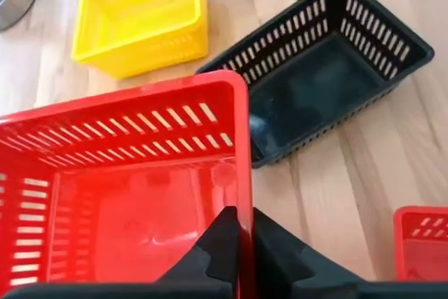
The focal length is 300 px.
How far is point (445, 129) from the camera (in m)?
0.241
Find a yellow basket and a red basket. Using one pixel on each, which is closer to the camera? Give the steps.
Yellow basket: at (134, 46), depth: about 31.1 cm
Red basket: at (88, 183), depth: about 18.4 cm
Depths: 18.4 < 31.1
Closer: red basket
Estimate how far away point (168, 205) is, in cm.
16.5
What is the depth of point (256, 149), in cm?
28.7
